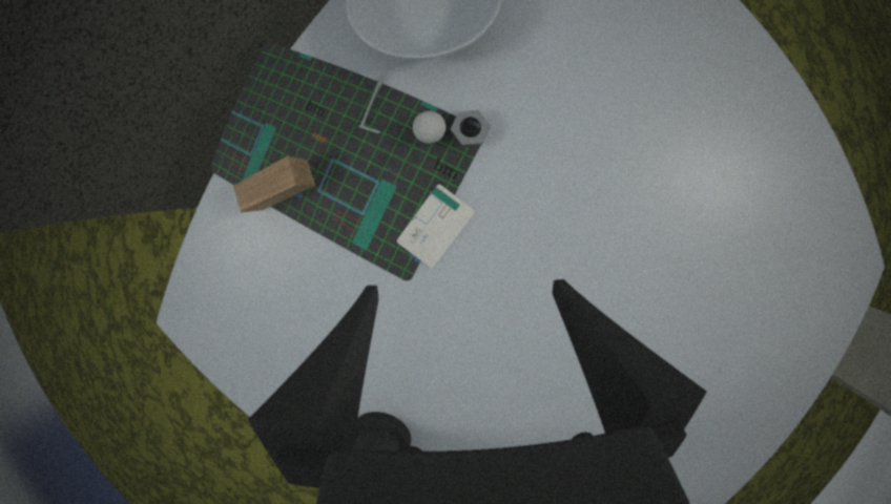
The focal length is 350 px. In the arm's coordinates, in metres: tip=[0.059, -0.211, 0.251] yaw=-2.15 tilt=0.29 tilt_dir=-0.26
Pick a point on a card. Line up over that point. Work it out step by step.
Card: pixel (435, 226)
Where the gripper would land: (470, 228)
Error right in the image: about -0.041 m
Error up in the image: about 0.003 m
Image right, in the arm's axes = (cos(yaw), sin(yaw)) = (cos(-2.15), sin(-2.15)) = (-0.547, -0.837)
Image up, in the arm's axes = (-sin(yaw), cos(yaw)) = (0.837, -0.547)
Move = error right * image right + error up * image up = -0.041 * (-0.547, -0.837) + 0.003 * (0.837, -0.547) = (0.025, 0.033) m
Goal = tip + move = (0.059, -0.211) + (0.025, 0.033) = (0.084, -0.178) m
Length of the move = sqrt(0.025^2 + 0.033^2) = 0.041 m
Lined up to begin with (within 0.02 m)? 0.041 >= 0.02, so no
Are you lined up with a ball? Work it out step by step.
Ball: pixel (429, 127)
Where the gripper would land: (470, 228)
Error right in the image: about -0.042 m
Error up in the image: about 0.114 m
Image right, in the arm's axes = (cos(yaw), sin(yaw)) = (cos(-2.15), sin(-2.15)) = (-0.547, -0.837)
Image up, in the arm's axes = (-sin(yaw), cos(yaw)) = (0.837, -0.547)
Move = error right * image right + error up * image up = -0.042 * (-0.547, -0.837) + 0.114 * (0.837, -0.547) = (0.118, -0.027) m
Goal = tip + move = (0.059, -0.211) + (0.118, -0.027) = (0.177, -0.238) m
Length of the move = sqrt(0.118^2 + (-0.027)^2) = 0.121 m
Lined up (within 0.02 m)? 0.121 >= 0.02, so no
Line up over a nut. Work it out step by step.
Nut: pixel (474, 118)
Where the gripper would land: (470, 228)
Error right in the image: about 0.007 m
Error up in the image: about 0.126 m
Image right, in the arm's axes = (cos(yaw), sin(yaw)) = (cos(-2.15), sin(-2.15)) = (-0.547, -0.837)
Image up, in the arm's axes = (-sin(yaw), cos(yaw)) = (0.837, -0.547)
Move = error right * image right + error up * image up = 0.007 * (-0.547, -0.837) + 0.126 * (0.837, -0.547) = (0.102, -0.075) m
Goal = tip + move = (0.059, -0.211) + (0.102, -0.075) = (0.161, -0.286) m
Length of the move = sqrt(0.102^2 + (-0.075)^2) = 0.127 m
Lined up to begin with (within 0.02 m)? 0.127 >= 0.02, so no
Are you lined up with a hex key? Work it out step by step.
Hex key: pixel (370, 107)
Where the gripper would land: (470, 228)
Error right in the image: about -0.117 m
Error up in the image: about 0.149 m
Image right, in the arm's axes = (cos(yaw), sin(yaw)) = (cos(-2.15), sin(-2.15)) = (-0.547, -0.837)
Image up, in the arm's axes = (-sin(yaw), cos(yaw)) = (0.837, -0.547)
Move = error right * image right + error up * image up = -0.117 * (-0.547, -0.837) + 0.149 * (0.837, -0.547) = (0.189, 0.016) m
Goal = tip + move = (0.059, -0.211) + (0.189, 0.016) = (0.248, -0.195) m
Length of the move = sqrt(0.189^2 + 0.016^2) = 0.190 m
Lined up (within 0.02 m)? 0.190 >= 0.02, so no
